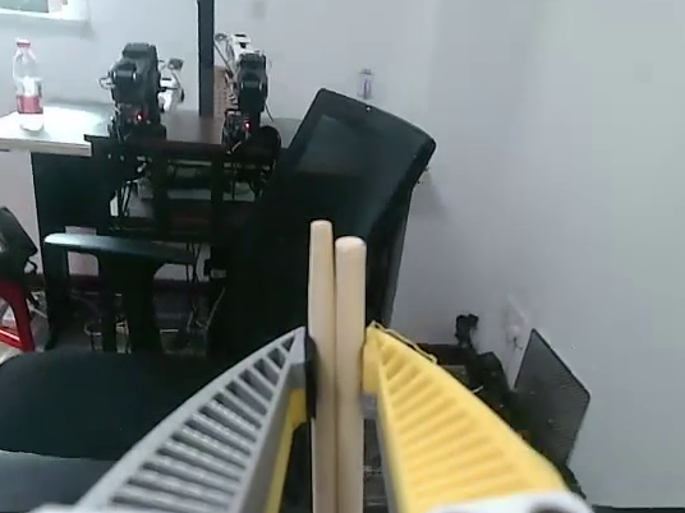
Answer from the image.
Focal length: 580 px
Which of the two, the spot at (525,357) or the spot at (598,336), is further from the camera?
Answer: spot at (525,357)
More than 0.6 metres between the camera and the spot at (63,289)? Write 1 for yes and 0 for no.
Answer: 1
I'd like the distance from the camera to the spot at (435,255). (in m) Number only.
Answer: 1.66
What depth would a depth sensor at the camera report for the spot at (90,414) in m? Number only.
Answer: 0.82
